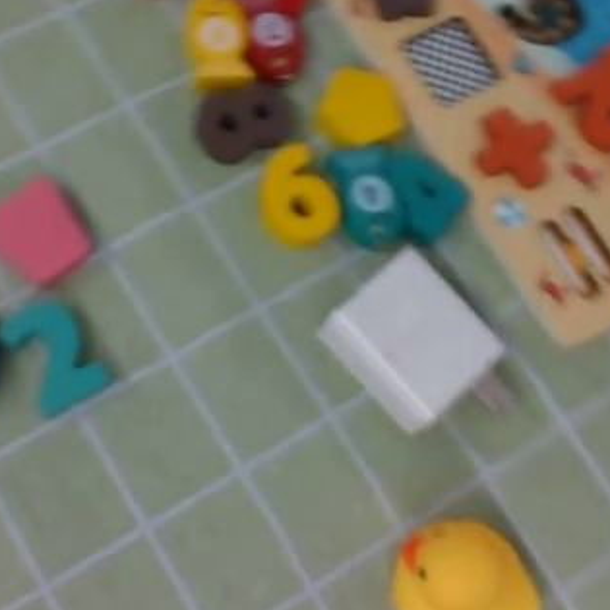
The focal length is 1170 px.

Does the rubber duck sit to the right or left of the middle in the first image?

Right

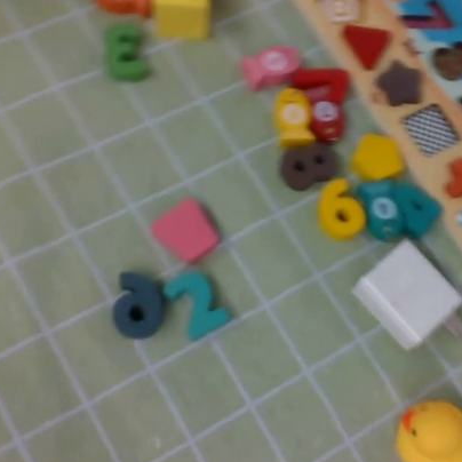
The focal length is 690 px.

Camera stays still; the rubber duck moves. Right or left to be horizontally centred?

Left

